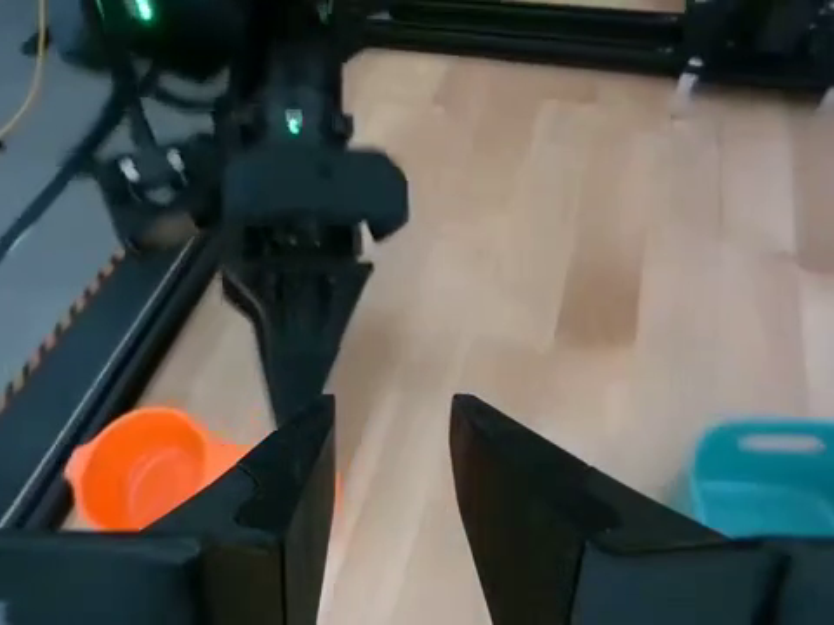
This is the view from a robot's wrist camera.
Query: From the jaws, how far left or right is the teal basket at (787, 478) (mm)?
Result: 218 millimetres to the right
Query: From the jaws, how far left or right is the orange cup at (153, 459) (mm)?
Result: 120 millimetres to the left
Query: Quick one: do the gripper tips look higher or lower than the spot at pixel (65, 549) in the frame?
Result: higher
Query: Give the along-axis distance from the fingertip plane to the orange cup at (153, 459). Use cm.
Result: 18.5 centimetres
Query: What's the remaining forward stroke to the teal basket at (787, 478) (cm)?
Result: 14.2 centimetres
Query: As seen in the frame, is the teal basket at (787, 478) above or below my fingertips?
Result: below
